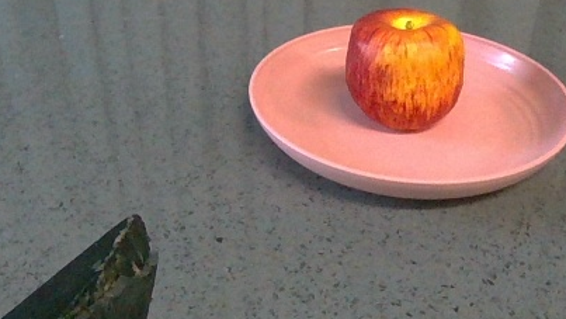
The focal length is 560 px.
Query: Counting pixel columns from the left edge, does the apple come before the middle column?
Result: no
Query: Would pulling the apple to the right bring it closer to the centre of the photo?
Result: no
